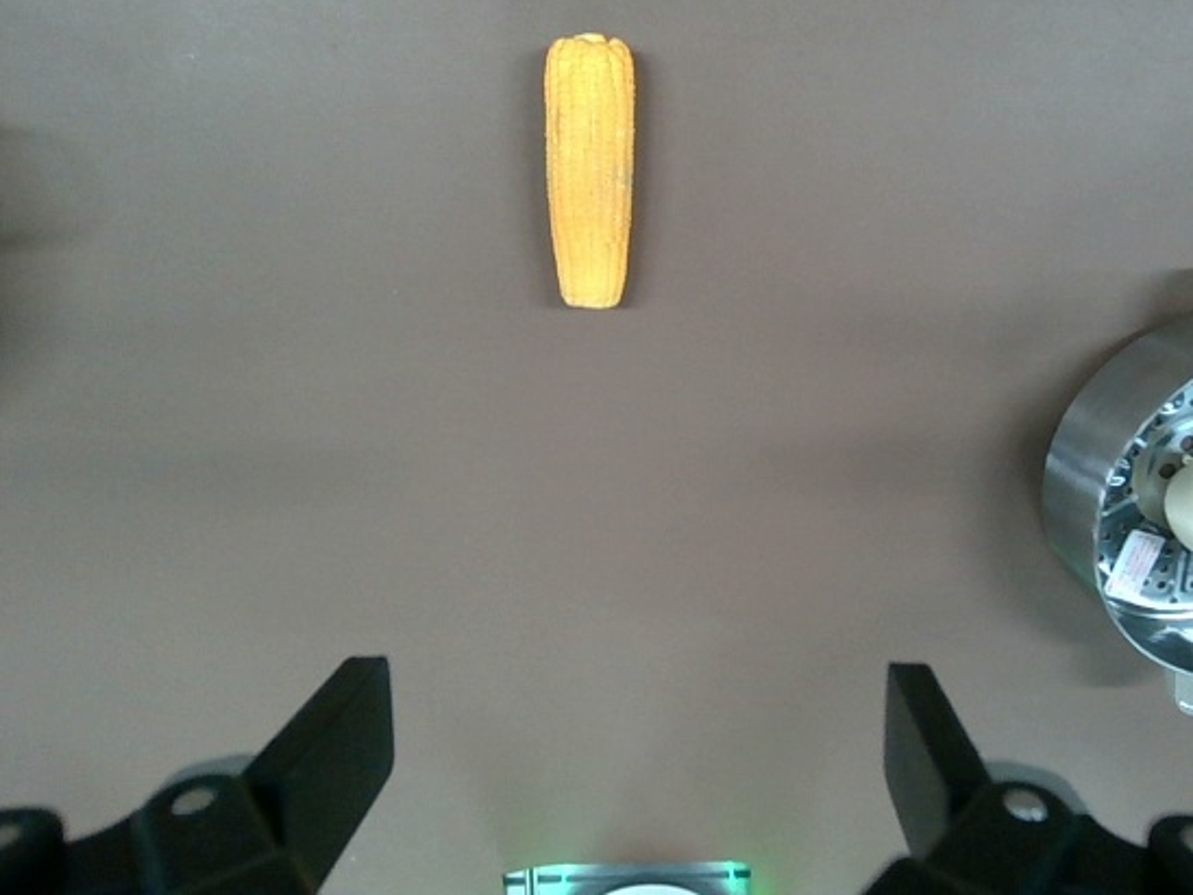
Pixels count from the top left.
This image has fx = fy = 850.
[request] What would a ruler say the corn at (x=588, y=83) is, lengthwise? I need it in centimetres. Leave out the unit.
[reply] 15.2
